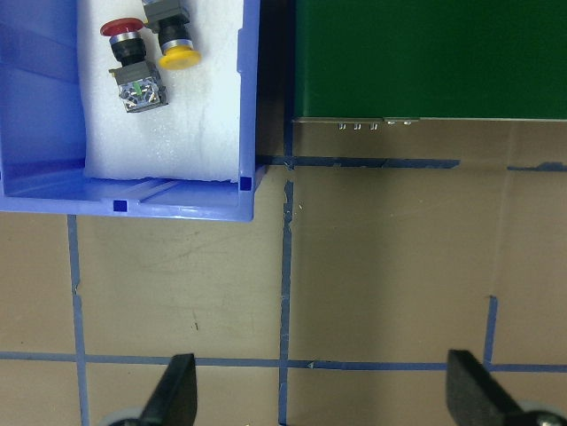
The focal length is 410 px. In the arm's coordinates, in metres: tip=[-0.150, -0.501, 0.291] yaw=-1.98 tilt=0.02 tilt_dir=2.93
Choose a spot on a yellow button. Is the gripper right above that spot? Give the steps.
Yellow button: at (180, 57)
Spot straight below the gripper: (297, 230)
Gap right in the picture ≈ -0.104 m
Gap up in the picture ≈ 0.171 m
Picture right, in the arm's axes = (cos(yaw), sin(yaw)) = (cos(-1.98), sin(-1.98)) = (-0.398, -0.917)
Picture up, in the arm's axes = (-sin(yaw), cos(yaw)) = (0.917, -0.398)
Move = gap right · picture right + gap up · picture up = -0.104 · (-0.398, -0.917) + 0.171 · (0.917, -0.398) = (0.198, 0.027) m
Goal = tip + move = (-0.150, -0.501) + (0.198, 0.027) = (0.048, -0.474) m
Distance to move = √(0.198² + 0.027²) = 0.200 m
Lined up (within 0.02 m)? 0.200 ≥ 0.02, so no
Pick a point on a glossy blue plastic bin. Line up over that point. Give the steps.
Glossy blue plastic bin: at (42, 120)
Spot straight below the gripper: (297, 230)
Gap right in the picture ≈ -0.225 m
Gap up in the picture ≈ 0.117 m
Picture right, in the arm's axes = (cos(yaw), sin(yaw)) = (cos(-1.98), sin(-1.98)) = (-0.398, -0.917)
Picture up, in the arm's axes = (-sin(yaw), cos(yaw)) = (0.917, -0.398)
Move = gap right · picture right + gap up · picture up = -0.225 · (-0.398, -0.917) + 0.117 · (0.917, -0.398) = (0.197, 0.160) m
Goal = tip + move = (-0.150, -0.501) + (0.197, 0.160) = (0.047, -0.341) m
Distance to move = √(0.197² + 0.160²) = 0.254 m
Lined up before moving (within 0.02 m)? 0.254 ≥ 0.02, so no
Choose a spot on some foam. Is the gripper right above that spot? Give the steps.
Foam: at (186, 139)
Spot straight below the gripper: (297, 230)
Gap right in the picture ≈ -0.108 m
Gap up in the picture ≈ 0.098 m
Picture right, in the arm's axes = (cos(yaw), sin(yaw)) = (cos(-1.98), sin(-1.98)) = (-0.398, -0.917)
Picture up, in the arm's axes = (-sin(yaw), cos(yaw)) = (0.917, -0.398)
Move = gap right · picture right + gap up · picture up = -0.108 · (-0.398, -0.917) + 0.098 · (0.917, -0.398) = (0.133, 0.060) m
Goal = tip + move = (-0.150, -0.501) + (0.133, 0.060) = (-0.017, -0.441) m
Distance to move = √(0.133² + 0.060²) = 0.146 m
Lined up (within 0.02 m)? 0.146 ≥ 0.02, so no
